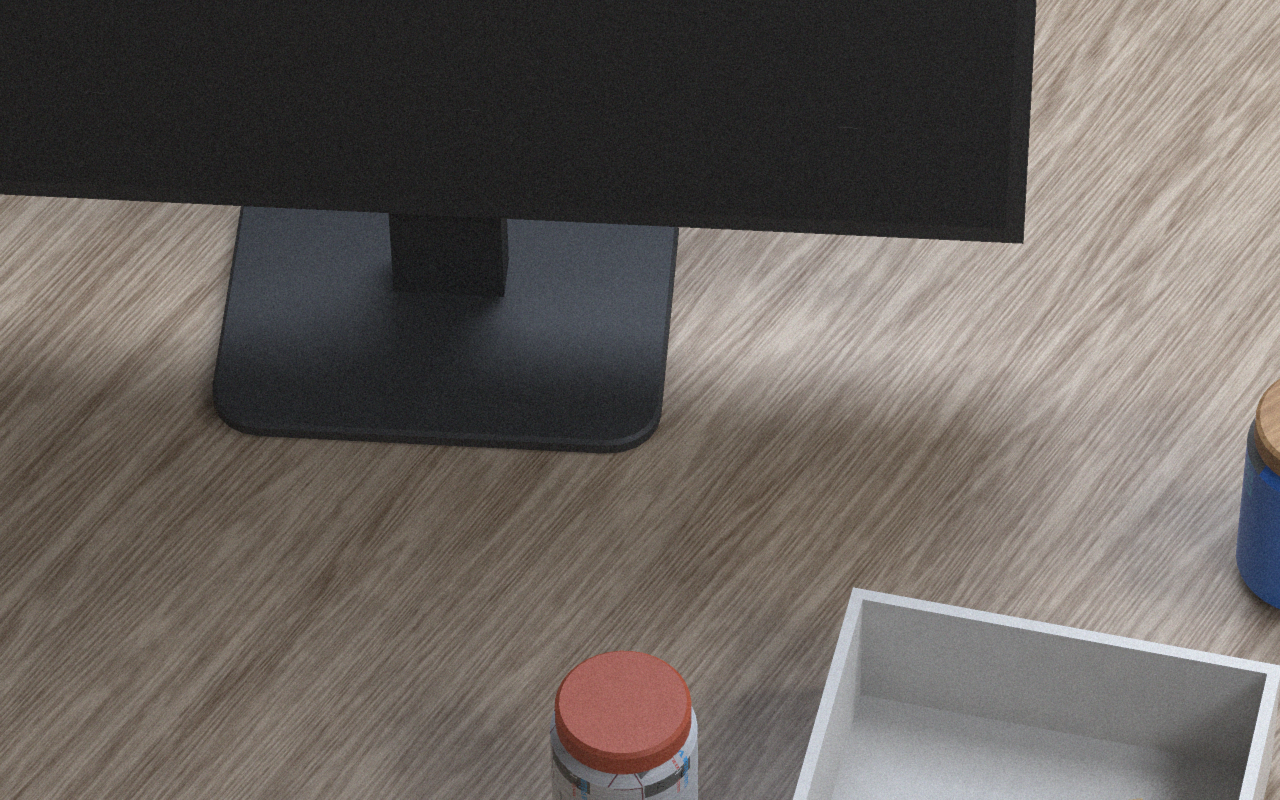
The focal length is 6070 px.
Q: In this photo, does the surface at 540,183 lie less than 6.9 m from the point the shot was taken from? (yes/no)
A: yes
Q: Checking: how far is the jar near 624,731 from my camera right now?
A: Around 2.67 m.
Q: Depth to the monitor near 507,178, please.
A: Roughly 2.92 m from the viewpoint.
Q: In this picture, how far from the camera is the surface at 91,168?
A: The camera is 2.94 m from the surface at 91,168.
Q: What's the spatial distance between the monitor near 507,178 and the jar near 624,731?
A: Somewhere around 0.36 m.
